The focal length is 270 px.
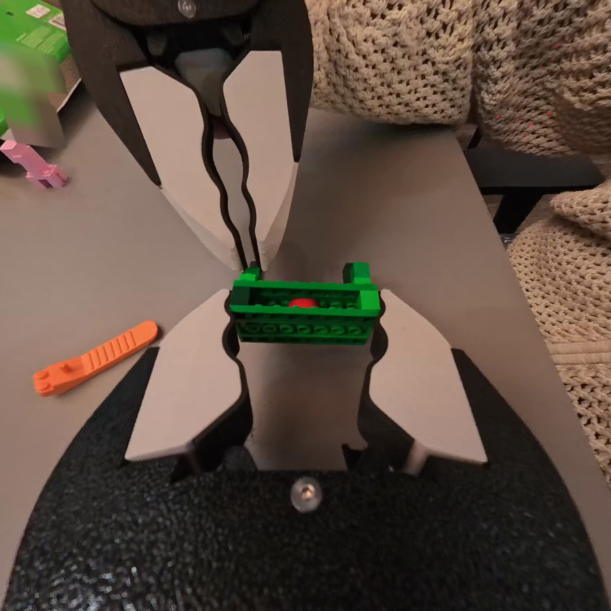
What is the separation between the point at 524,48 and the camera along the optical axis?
0.689ft

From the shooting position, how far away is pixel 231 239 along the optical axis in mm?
129

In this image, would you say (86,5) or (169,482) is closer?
(169,482)

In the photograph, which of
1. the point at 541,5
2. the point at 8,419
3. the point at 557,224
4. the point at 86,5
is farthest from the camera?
the point at 557,224

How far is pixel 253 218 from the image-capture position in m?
0.132

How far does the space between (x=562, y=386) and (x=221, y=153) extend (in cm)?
32.7

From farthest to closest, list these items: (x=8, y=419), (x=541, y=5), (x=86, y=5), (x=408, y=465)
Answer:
(x=541, y=5)
(x=8, y=419)
(x=86, y=5)
(x=408, y=465)

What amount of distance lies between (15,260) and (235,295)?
23.7 centimetres

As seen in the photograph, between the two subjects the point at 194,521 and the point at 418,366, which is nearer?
the point at 194,521

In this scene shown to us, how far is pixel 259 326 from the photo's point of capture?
12.2 centimetres

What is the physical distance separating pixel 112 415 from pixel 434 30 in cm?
30.6

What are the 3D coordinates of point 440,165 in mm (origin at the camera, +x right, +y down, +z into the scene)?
(122, -126, 241)

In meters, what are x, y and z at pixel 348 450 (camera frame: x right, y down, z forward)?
(0.023, 0.077, 0.140)

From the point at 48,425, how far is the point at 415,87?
1.188 ft

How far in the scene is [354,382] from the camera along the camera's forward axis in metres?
0.158

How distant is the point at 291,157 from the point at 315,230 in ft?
0.306

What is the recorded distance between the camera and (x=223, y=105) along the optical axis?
11.2 cm

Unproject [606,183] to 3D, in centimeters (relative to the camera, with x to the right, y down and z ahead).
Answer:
(21.9, -8.9, 19.5)

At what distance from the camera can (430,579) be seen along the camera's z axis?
40 millimetres

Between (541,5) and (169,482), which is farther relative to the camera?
(541,5)

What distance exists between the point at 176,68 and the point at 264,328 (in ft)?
0.404

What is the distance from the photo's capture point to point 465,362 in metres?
0.084

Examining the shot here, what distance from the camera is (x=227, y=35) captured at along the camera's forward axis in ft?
0.347
